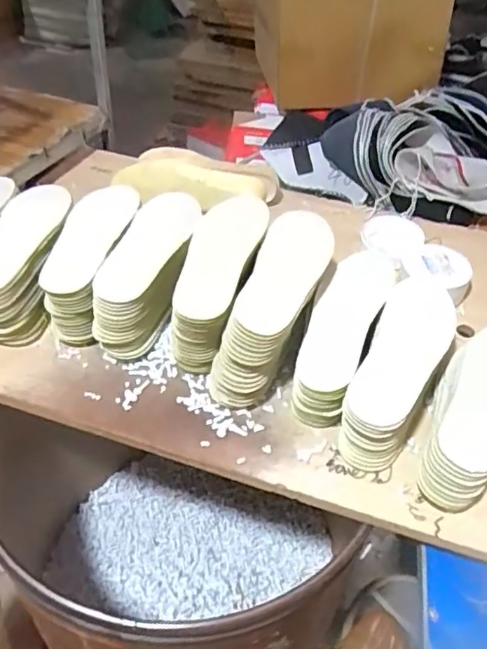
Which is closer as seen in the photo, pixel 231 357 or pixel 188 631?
pixel 188 631

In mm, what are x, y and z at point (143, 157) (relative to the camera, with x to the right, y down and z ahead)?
(-174, -294, 947)

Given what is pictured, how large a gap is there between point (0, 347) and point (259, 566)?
0.609 metres

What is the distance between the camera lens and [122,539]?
3.394ft

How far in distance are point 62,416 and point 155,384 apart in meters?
0.118

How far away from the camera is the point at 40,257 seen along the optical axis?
715 mm

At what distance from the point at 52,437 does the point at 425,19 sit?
1352mm

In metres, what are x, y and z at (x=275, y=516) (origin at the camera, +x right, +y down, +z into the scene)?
(0.063, 0.376, 1.067)

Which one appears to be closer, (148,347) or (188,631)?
(188,631)

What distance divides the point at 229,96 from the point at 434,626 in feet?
8.066

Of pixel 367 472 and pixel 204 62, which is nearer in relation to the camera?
pixel 367 472

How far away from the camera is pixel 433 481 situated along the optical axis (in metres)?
0.559

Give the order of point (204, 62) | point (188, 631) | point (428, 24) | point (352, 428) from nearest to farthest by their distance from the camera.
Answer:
1. point (188, 631)
2. point (352, 428)
3. point (428, 24)
4. point (204, 62)

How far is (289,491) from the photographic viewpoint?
60.4 centimetres

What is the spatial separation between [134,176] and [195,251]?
0.799 feet

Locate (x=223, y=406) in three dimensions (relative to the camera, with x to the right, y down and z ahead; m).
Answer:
(-0.025, 0.102, 0.674)

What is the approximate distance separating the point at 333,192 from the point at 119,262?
489 millimetres

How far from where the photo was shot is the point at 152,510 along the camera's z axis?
3.585ft

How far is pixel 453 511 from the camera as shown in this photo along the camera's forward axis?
1.879ft

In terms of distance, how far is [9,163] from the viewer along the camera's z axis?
3.288 feet

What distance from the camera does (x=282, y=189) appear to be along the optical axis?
40.05 inches

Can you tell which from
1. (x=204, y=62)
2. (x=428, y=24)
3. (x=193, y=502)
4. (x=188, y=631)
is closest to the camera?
(x=188, y=631)

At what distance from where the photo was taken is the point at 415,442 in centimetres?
64.4
